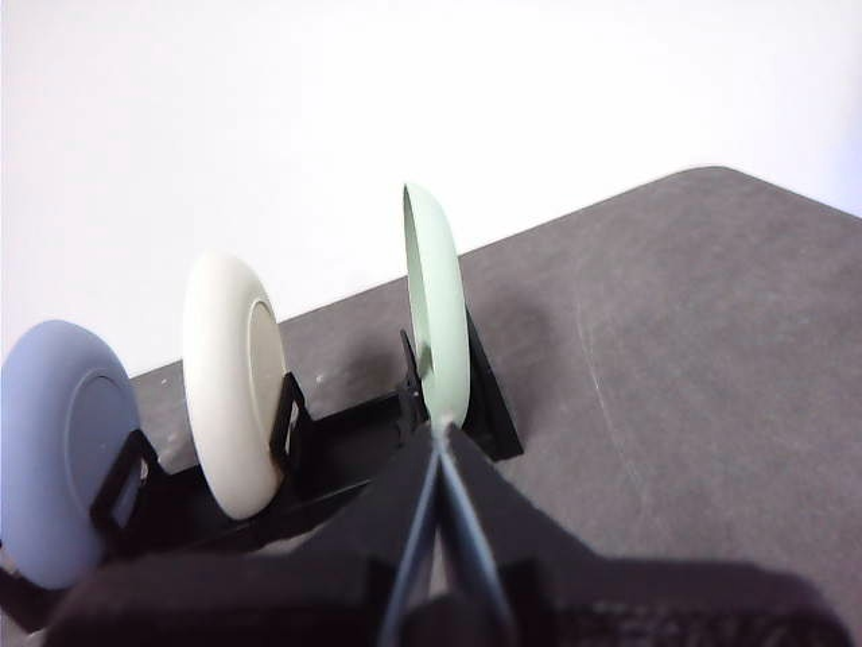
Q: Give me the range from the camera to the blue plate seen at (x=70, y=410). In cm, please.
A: Approximately 42.1 centimeters.
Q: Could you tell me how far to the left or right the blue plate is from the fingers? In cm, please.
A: Left: 25.5 centimeters.
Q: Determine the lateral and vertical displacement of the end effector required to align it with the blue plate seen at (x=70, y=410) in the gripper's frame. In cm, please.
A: Left: 25.5 centimeters; down: 13.7 centimeters.
